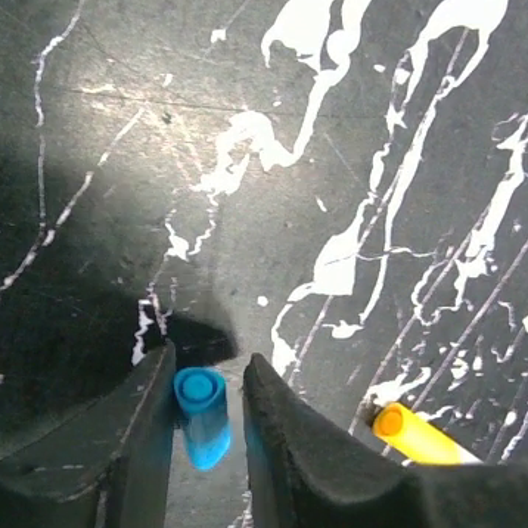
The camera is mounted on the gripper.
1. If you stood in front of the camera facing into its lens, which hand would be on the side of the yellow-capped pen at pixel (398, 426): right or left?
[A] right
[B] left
[B]
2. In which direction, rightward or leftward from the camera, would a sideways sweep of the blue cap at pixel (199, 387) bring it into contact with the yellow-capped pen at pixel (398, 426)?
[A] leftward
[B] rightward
[B]
